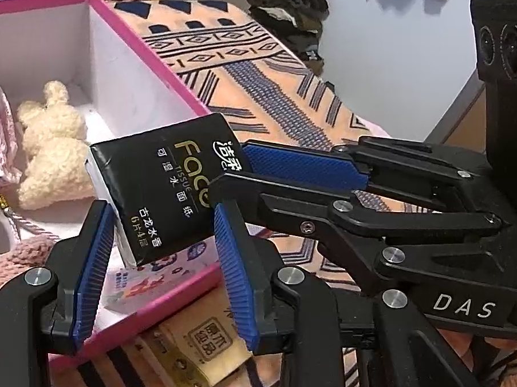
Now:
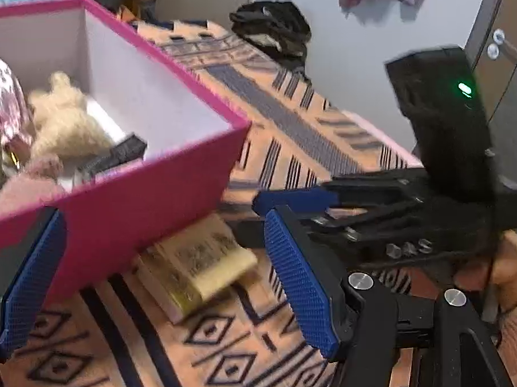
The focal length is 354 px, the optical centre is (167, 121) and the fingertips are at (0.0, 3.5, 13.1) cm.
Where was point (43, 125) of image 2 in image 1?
[34, 156]
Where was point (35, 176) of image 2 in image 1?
[21, 263]
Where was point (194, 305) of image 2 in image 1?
out of view
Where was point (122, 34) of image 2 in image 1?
[127, 39]
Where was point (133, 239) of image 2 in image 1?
[137, 320]
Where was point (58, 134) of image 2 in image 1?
[50, 177]
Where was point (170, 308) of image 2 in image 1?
out of view
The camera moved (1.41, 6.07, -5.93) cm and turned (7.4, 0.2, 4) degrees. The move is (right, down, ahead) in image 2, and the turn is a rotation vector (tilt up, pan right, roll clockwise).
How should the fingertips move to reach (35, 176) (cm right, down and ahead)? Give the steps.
Same point in image 1: (21, 263)
Lens distortion: too large to triangulate
Depth by eye: about 20.3 cm
Right of the camera: about -8.0 cm
Down from the camera: about 3.3 cm
Offset = (right, down, depth) - fingertips = (-8.0, 3.3, 20.3) - (0.0, 3.5, 13.1) = (-8.0, -0.2, 7.2) cm
Between the fingers? no
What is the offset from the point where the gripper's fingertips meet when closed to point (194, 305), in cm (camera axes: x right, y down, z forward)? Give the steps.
Same point in image 1: out of view, so can't triangulate
Depth by eye: about 19.8 cm
Right of the camera: about 1.7 cm
Down from the camera: about 11.4 cm
Offset = (right, down, depth) - fingertips = (1.7, 11.4, 19.8) - (0.0, 3.5, 13.1) = (1.7, 7.9, 6.7) cm
Between the fingers? no
